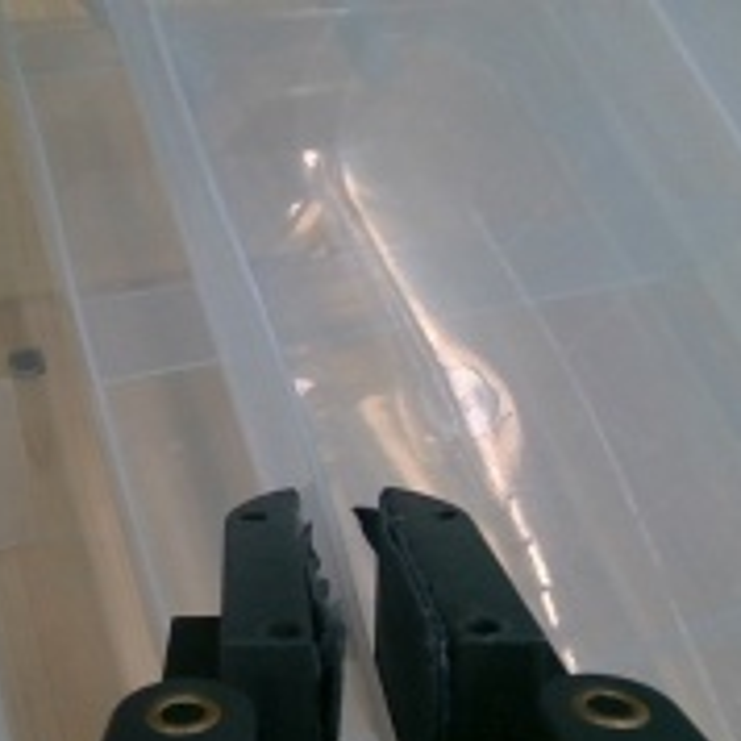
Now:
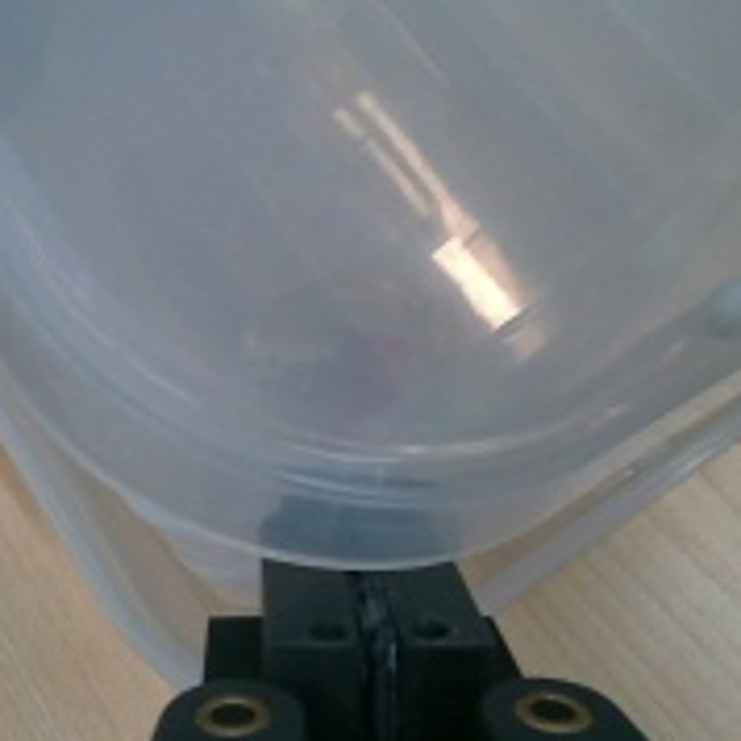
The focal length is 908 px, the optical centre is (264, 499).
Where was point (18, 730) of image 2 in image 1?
out of view
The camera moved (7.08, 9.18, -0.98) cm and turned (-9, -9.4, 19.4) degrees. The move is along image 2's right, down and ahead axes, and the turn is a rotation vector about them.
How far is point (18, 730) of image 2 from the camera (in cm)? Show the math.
Match in image 1: out of view, so can't triangulate
Depth by eye ≈ 24.8 cm
